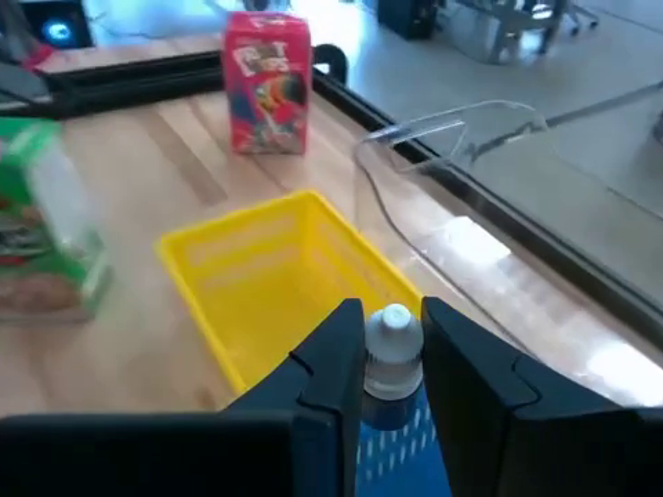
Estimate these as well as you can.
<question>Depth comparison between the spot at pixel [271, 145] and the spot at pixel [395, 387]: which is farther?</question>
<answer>The spot at pixel [271, 145].</answer>
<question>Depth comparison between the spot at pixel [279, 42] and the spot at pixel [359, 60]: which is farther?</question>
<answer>The spot at pixel [359, 60].</answer>
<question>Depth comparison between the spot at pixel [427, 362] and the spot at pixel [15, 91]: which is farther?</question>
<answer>The spot at pixel [15, 91].</answer>
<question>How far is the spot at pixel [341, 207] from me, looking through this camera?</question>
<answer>Approx. 15.8 inches.</answer>
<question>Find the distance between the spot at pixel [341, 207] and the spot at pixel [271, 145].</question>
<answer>Approx. 4.1 inches.</answer>
